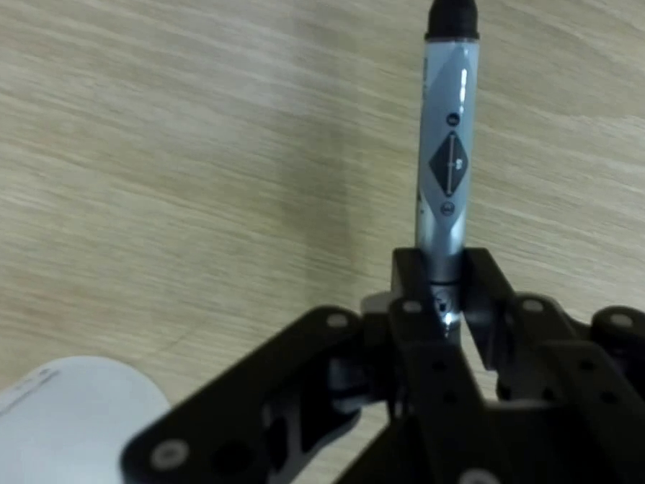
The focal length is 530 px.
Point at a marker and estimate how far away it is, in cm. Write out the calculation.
Pixel: (450, 63)
Edges: (419, 160), (470, 163)
Span in the image = sqrt((470 - 419)**2 + (163 - 160)**2) = 51 px
Real span ~ 1.5 cm
Depth = focal length * real span / span in the image = 530 * 1.5 / 51 = 15.6 cm
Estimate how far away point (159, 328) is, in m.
0.201
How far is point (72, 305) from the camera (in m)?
0.197
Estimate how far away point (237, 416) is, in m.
0.091
